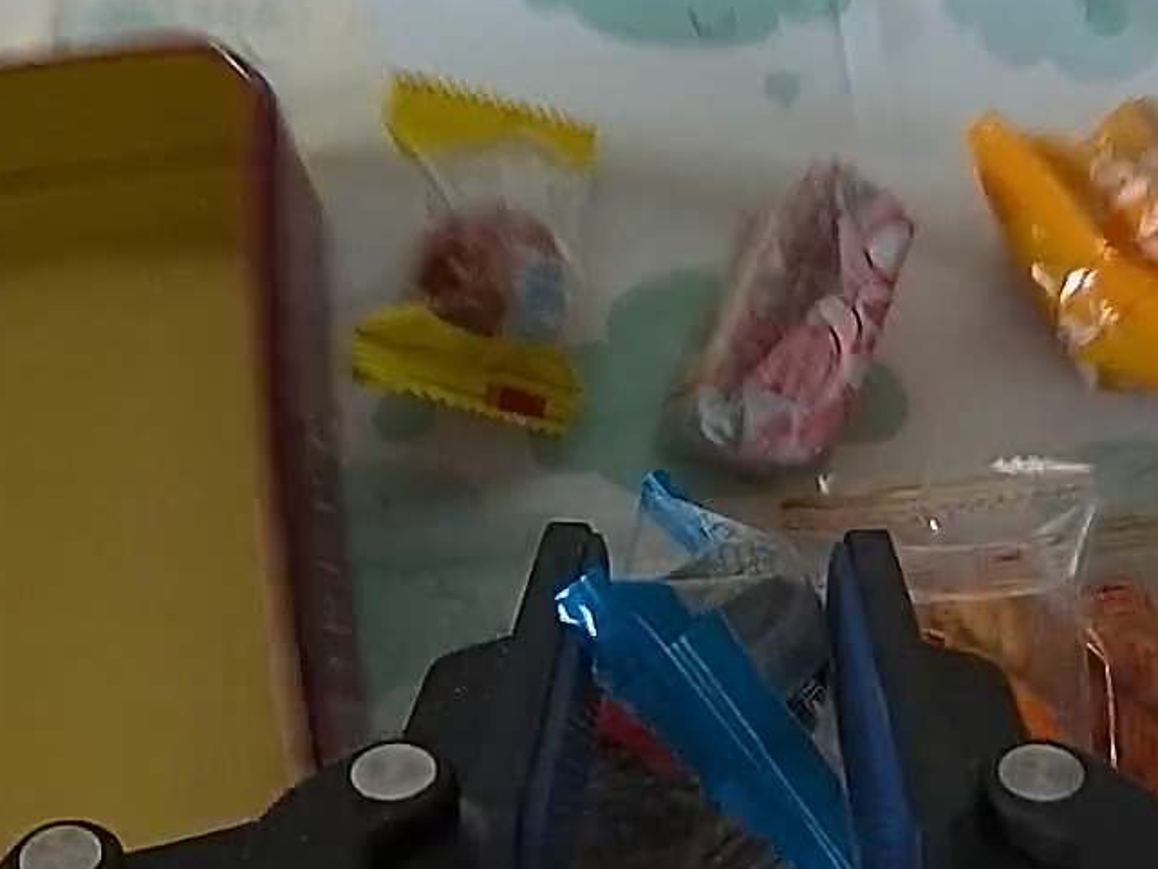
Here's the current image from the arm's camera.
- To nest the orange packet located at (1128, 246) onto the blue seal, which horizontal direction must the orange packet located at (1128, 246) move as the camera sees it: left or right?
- Left
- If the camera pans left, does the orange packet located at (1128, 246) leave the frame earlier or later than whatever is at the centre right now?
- Earlier
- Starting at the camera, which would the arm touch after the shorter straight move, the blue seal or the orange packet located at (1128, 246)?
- The blue seal
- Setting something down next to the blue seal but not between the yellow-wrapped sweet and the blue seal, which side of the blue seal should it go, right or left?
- Right
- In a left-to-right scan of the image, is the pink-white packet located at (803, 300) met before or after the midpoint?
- After
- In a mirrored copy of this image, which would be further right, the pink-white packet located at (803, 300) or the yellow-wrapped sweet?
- The yellow-wrapped sweet
